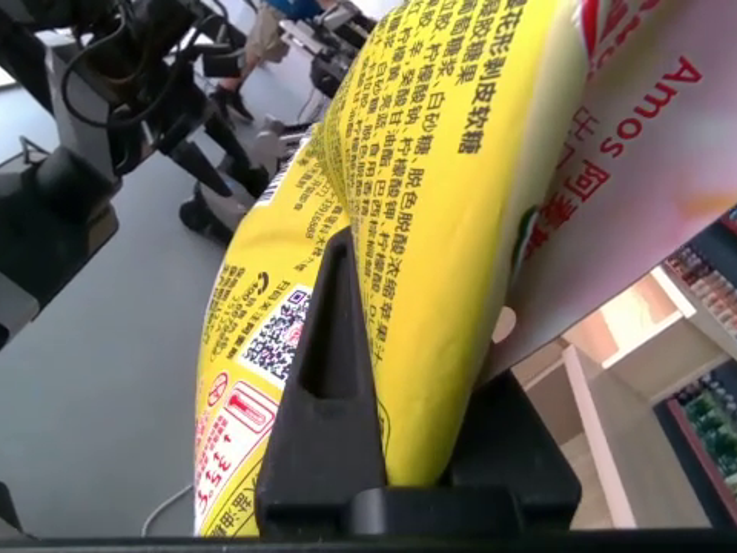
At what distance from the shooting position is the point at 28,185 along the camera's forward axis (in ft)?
1.83

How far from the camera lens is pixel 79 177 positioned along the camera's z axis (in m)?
0.56

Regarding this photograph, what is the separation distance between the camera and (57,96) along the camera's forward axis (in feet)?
1.55

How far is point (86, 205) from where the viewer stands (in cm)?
58.1

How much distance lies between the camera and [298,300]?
0.379 feet

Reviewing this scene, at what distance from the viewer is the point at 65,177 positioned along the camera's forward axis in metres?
0.56

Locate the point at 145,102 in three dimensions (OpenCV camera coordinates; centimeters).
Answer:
(-23.6, -18.4, 51.1)

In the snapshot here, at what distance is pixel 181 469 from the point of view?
1.35 m

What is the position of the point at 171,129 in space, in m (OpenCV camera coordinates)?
(-0.215, -0.160, 0.529)

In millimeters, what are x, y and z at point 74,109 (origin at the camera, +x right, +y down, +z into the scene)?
(-294, -167, 478)

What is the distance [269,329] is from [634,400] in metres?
0.91

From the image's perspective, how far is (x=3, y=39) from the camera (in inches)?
18.70

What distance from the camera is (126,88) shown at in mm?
494
